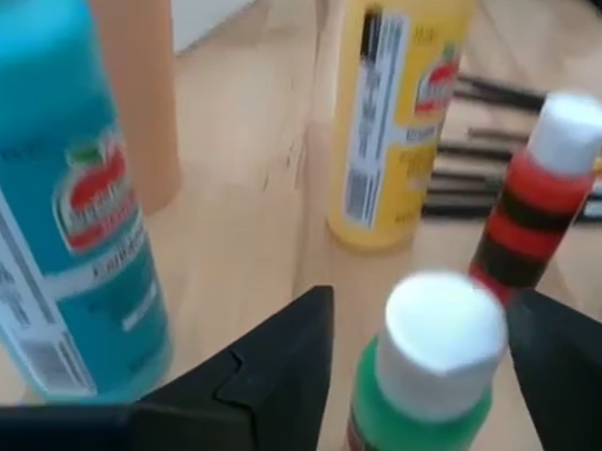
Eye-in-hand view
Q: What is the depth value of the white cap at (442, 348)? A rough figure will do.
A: Roughly 4 inches from the viewpoint.
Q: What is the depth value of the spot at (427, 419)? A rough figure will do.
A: Roughly 4 inches from the viewpoint.
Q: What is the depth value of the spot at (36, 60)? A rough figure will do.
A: Roughly 4 inches from the viewpoint.
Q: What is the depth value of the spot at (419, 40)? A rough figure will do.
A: Roughly 7 inches from the viewpoint.
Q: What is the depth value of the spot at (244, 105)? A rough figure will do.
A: Roughly 14 inches from the viewpoint.
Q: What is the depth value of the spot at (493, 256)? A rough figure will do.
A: Roughly 8 inches from the viewpoint.
